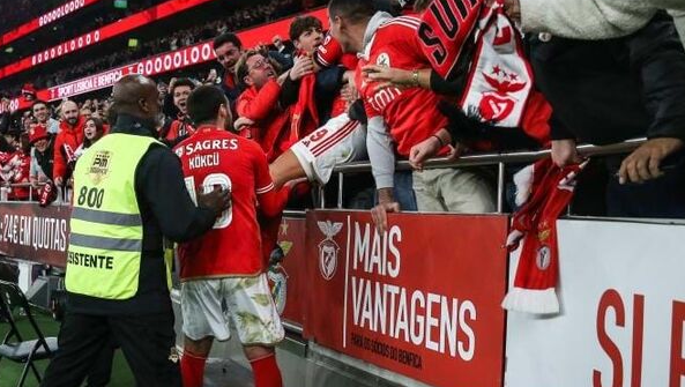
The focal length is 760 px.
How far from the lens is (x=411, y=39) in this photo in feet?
11.9

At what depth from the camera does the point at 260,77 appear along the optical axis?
5283mm

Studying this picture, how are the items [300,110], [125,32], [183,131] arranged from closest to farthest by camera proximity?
[300,110] < [183,131] < [125,32]

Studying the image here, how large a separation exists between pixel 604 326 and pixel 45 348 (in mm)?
3434

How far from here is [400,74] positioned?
3.23m

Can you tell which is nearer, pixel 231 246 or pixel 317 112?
pixel 231 246

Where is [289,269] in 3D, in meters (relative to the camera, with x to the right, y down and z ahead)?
(-0.35, 0.49, 4.88)

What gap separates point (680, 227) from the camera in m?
2.11

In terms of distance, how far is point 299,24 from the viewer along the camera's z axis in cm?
531

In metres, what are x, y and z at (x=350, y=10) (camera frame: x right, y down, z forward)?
(0.04, -0.96, 4.03)

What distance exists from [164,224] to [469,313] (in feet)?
4.46

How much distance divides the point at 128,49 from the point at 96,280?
33.9 m

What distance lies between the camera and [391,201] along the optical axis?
376cm

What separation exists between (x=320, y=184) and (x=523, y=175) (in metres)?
1.74

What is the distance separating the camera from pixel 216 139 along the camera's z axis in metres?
3.95

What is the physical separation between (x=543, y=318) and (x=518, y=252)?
0.30 metres

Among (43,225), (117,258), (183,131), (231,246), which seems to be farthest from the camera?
(43,225)

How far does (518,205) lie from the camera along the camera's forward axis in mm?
2960

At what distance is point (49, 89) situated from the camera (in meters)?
37.8

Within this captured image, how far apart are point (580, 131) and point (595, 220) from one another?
313 millimetres

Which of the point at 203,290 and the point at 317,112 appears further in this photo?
the point at 317,112

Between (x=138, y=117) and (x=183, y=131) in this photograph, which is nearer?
(x=138, y=117)

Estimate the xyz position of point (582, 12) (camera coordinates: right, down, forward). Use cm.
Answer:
(59, -45, 192)
